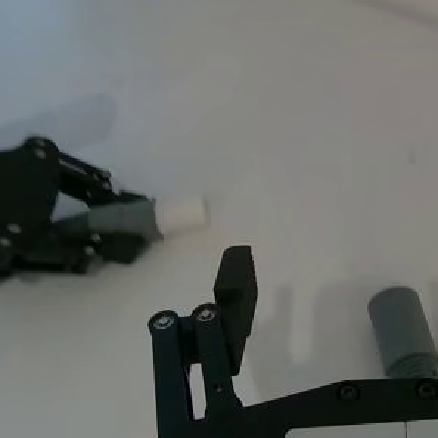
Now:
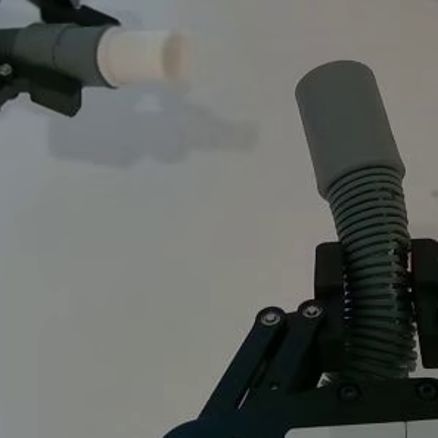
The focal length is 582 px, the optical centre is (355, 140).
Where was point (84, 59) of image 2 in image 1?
moved
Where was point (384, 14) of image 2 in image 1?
[339, 80]
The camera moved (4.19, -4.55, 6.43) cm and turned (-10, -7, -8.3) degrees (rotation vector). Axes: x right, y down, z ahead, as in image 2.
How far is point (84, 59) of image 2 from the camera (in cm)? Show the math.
In image 1: it moved, so can't triangulate
Estimated depth ≈ 22.5 cm
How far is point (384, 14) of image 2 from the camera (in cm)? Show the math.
In image 1: (339, 80)
Lens distortion: small
With the camera's turn undone = (339, 80) rotated by (10, 7, 8.3) degrees = (428, -22)
Disparity in x = 428 − 384 = 44 px
Pixels from centre = 428 − 355 = 73 px
Depth = (focal length × move right − pixels from centre × move ahead) / disparity = (582 × 4.19 − 73 × 6.43) / 44 = (2438.58 − 469.39) / 44 = 1969.19 / 44 = 44.8 cm
